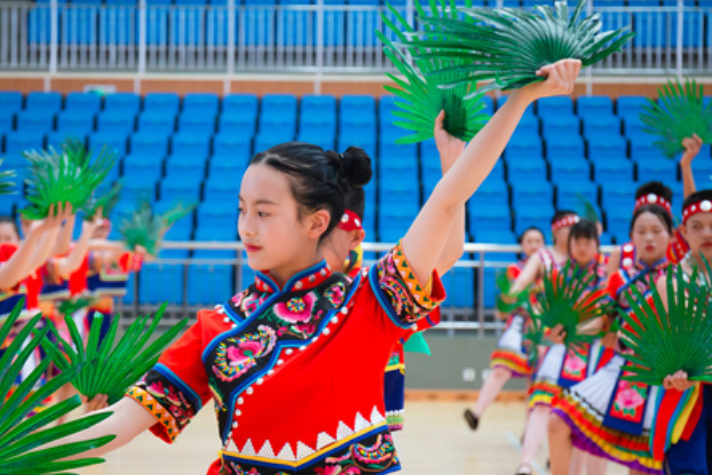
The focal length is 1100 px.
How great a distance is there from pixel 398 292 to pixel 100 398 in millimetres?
617

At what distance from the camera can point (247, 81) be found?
537 inches

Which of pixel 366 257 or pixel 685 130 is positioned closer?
pixel 685 130

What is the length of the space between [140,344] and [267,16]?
12.5 m

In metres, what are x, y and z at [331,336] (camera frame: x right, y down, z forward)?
(-0.04, 0.17, 1.93)

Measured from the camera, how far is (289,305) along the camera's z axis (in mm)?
1965

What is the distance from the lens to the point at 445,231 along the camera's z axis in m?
1.91

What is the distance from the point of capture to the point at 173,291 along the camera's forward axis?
1049cm

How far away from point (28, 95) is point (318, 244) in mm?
11747

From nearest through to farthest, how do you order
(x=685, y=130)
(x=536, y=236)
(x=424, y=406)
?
1. (x=685, y=130)
2. (x=536, y=236)
3. (x=424, y=406)

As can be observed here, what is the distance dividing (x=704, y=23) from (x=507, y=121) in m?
13.6

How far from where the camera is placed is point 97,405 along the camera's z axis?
207cm

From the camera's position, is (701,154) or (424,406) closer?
(424,406)

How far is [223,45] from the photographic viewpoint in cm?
1430

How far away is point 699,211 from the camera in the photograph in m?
4.25

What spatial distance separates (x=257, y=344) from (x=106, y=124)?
1082cm

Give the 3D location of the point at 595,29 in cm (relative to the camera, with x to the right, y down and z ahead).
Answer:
(42, -37, 198)

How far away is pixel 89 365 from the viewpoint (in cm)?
207

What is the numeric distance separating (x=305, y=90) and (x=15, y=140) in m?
3.70

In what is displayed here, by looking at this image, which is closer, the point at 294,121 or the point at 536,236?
the point at 536,236

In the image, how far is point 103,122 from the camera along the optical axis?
12321 millimetres

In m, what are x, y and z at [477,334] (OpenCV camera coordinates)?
(1.18, 0.95, 10.85)

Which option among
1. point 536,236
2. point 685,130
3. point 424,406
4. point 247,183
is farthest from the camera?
point 424,406
